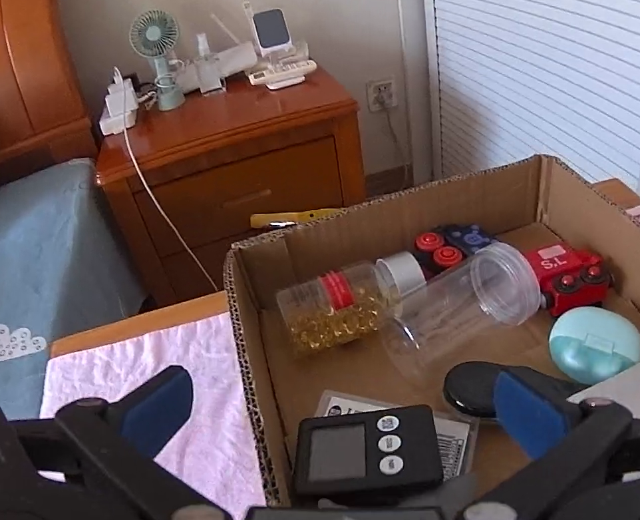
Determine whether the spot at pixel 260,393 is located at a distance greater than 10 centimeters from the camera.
yes
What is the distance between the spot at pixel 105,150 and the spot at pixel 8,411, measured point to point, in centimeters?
around 55.3 centimeters
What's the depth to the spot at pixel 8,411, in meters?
around 0.438 meters
